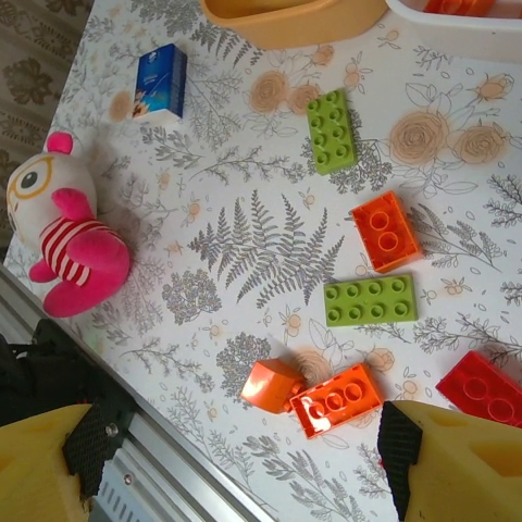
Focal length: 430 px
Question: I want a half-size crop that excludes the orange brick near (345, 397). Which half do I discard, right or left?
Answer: right

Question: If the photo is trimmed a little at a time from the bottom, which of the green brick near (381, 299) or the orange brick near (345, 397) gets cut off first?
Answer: the orange brick

